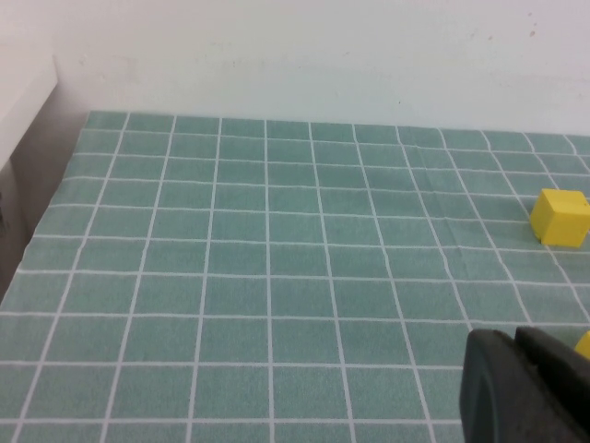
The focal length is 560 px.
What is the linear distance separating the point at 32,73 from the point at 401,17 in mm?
376

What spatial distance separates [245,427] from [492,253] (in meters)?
0.273

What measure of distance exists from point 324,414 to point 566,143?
48.7 cm

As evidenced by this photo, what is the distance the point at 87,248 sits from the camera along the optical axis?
45.6 cm

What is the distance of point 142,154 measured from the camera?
1.877ft

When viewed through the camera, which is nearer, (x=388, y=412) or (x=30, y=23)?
(x=388, y=412)

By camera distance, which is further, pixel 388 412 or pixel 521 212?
pixel 521 212

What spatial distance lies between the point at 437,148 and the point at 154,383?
1.366 feet

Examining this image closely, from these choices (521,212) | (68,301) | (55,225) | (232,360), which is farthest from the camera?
(521,212)

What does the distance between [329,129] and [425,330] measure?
0.302 meters

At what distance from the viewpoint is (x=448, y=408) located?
1.210ft

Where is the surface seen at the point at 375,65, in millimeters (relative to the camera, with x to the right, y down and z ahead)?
(87, -179, 623)

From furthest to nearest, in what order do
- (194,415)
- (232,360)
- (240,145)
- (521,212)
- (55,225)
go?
(240,145) → (521,212) → (55,225) → (232,360) → (194,415)

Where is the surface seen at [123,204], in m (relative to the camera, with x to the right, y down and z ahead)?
(-0.156, -0.021, 0.506)

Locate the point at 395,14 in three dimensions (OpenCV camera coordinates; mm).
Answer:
(102, -223, 589)

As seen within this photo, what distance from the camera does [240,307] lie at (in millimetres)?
419

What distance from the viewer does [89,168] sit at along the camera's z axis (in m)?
0.545

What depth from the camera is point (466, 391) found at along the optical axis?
0.376 feet

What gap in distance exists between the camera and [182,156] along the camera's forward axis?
0.575 m

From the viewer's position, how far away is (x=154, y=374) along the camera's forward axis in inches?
14.49

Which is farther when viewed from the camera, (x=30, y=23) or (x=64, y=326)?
(x=30, y=23)

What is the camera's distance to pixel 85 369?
0.366 meters

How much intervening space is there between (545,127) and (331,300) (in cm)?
41.2
